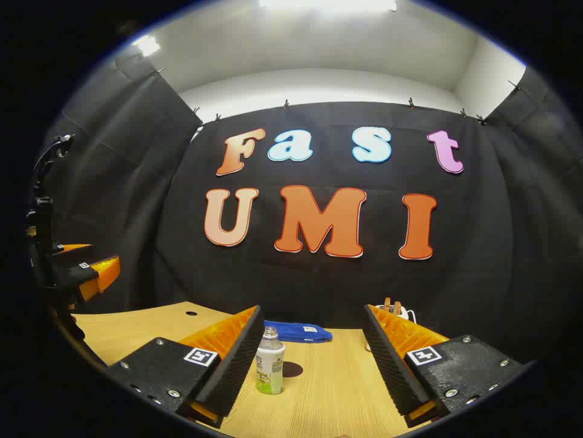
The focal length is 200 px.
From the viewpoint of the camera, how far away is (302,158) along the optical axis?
750 millimetres

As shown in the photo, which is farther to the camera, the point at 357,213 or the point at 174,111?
the point at 174,111

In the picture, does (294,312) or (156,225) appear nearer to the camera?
(294,312)

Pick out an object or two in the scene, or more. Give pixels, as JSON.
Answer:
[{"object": "tabletop", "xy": [327, 389]}, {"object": "water bottle", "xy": [270, 368]}]

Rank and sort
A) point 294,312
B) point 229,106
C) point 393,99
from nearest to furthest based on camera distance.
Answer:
point 294,312, point 393,99, point 229,106

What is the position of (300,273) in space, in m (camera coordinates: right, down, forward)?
(0.026, 0.198, 0.599)

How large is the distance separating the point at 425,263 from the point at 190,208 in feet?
3.253

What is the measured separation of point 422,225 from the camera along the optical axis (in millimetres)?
539

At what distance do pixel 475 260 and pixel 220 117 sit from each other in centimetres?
162.3

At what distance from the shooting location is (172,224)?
839mm

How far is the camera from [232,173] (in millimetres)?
828

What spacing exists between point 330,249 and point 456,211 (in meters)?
0.502

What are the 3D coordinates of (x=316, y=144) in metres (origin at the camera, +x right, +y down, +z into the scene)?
(0.100, -0.358, 0.761)

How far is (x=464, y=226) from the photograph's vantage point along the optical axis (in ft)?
1.604

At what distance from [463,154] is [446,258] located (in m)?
0.548

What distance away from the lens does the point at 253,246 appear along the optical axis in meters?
0.670

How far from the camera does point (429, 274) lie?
49.1 centimetres

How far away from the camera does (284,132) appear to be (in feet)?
2.765
